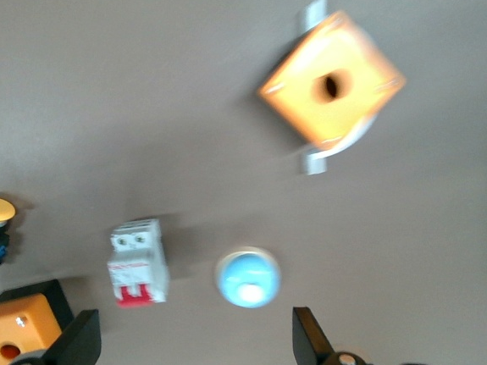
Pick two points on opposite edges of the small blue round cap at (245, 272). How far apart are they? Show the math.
Actual size ≈ 6.3 cm
Edge pixels: (236, 250), (261, 306)
Size in the image = √((261 - 236)² + (306 - 250)²) = 61 px
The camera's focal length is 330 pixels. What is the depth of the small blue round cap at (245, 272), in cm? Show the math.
Depth = focal length · actual size / size in the image = 330 · 6.3 / 61 = 34.1 cm
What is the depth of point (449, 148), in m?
0.332
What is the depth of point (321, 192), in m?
0.345
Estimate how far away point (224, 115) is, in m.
0.322
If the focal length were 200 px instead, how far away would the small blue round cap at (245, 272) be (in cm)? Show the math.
Depth = focal length · actual size / size in the image = 200 · 6.3 / 61 = 20.7 cm
